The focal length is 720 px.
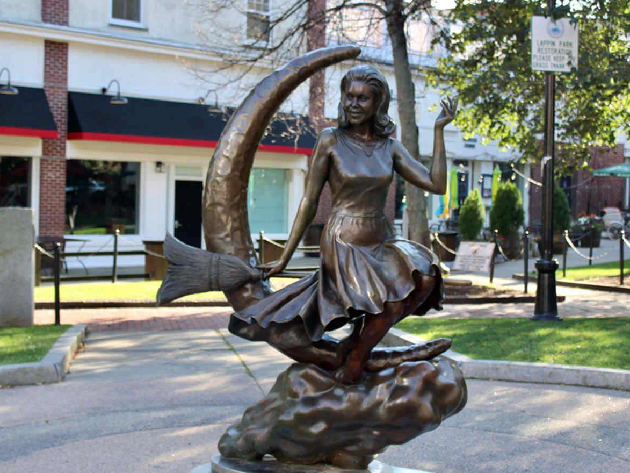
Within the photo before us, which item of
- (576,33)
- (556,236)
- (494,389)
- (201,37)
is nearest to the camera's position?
(494,389)

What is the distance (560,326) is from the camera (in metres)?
9.12

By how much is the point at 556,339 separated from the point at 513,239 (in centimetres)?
1407

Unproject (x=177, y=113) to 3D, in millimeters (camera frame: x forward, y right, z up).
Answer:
(18806, -3568, 3199)

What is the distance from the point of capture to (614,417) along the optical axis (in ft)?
18.7

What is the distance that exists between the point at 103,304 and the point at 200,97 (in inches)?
357

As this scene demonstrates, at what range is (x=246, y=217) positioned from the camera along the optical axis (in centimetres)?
442

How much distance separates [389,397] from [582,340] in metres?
4.93

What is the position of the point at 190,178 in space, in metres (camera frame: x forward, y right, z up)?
(19.95, -3.43, 1.59)

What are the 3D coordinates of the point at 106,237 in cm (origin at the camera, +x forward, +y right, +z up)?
(1871, -540, -3)

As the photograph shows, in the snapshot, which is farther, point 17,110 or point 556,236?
point 556,236

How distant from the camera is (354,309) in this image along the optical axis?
3.78 m

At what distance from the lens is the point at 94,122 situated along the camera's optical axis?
686 inches

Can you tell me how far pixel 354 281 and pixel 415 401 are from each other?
752mm

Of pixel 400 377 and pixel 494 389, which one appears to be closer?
pixel 400 377

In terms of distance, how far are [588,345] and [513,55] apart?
23.7 feet

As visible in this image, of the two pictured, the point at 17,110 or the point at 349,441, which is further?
the point at 17,110

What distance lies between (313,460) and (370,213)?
4.72 ft

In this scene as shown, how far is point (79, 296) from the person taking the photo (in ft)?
40.0

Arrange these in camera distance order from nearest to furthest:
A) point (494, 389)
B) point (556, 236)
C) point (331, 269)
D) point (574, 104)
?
point (331, 269) → point (494, 389) → point (574, 104) → point (556, 236)

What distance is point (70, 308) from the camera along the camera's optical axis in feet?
38.1

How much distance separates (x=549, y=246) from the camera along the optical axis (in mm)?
10006

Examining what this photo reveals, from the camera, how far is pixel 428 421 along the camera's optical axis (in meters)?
3.93
